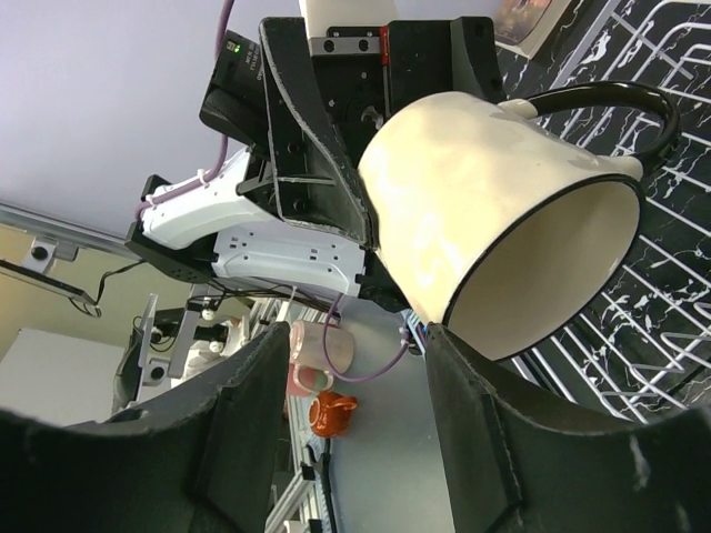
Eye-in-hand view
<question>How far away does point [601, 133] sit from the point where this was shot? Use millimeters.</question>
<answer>491 mm.</answer>
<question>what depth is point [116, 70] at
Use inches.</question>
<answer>26.2 in.</answer>
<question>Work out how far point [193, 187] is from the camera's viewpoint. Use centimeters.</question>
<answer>44.1 cm.</answer>
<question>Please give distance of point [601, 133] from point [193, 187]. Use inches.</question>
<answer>17.8 in.</answer>
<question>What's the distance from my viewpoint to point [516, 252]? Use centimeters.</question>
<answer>19.2 cm.</answer>
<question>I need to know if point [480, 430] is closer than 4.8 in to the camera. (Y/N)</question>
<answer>Y.</answer>
